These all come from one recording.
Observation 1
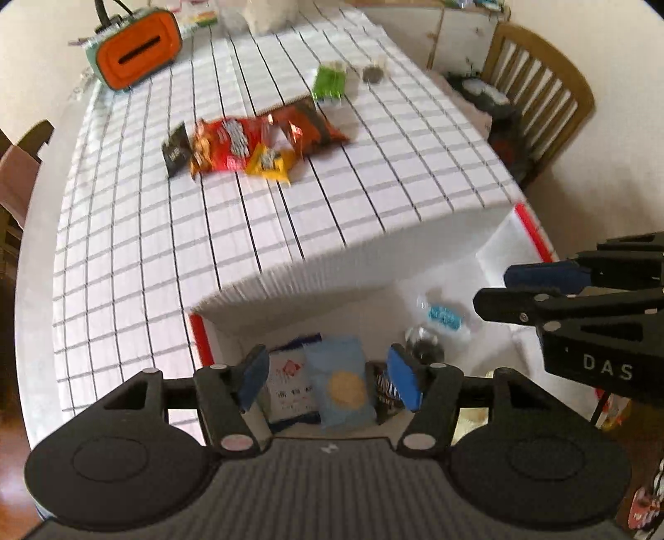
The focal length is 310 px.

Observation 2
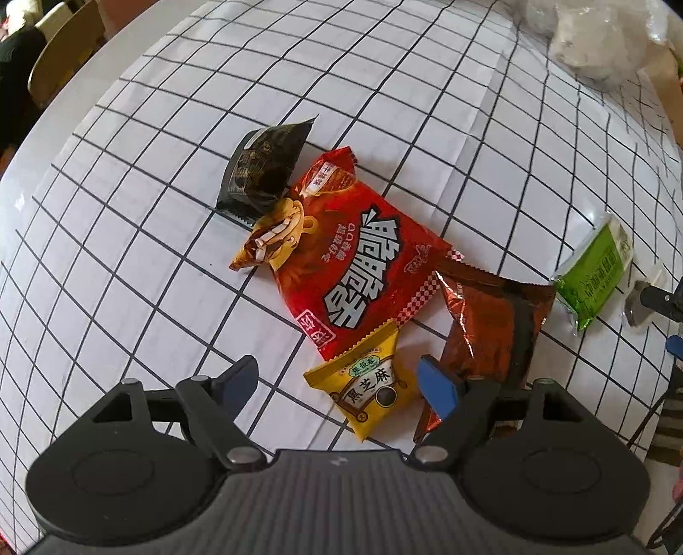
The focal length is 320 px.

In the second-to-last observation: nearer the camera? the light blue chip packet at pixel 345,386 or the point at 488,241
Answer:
The light blue chip packet at pixel 345,386
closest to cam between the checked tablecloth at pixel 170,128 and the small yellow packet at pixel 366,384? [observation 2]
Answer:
The small yellow packet
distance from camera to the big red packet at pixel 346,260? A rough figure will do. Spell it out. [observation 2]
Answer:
Seventeen centimetres
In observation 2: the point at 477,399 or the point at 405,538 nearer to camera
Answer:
The point at 405,538
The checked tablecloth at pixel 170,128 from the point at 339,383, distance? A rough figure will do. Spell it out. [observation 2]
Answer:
Twenty-three centimetres
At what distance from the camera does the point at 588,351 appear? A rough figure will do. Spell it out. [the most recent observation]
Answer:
Nineteen centimetres
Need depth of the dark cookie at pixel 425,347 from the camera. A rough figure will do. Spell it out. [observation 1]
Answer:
Twenty-eight centimetres
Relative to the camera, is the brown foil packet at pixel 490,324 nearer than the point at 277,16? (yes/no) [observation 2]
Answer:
Yes
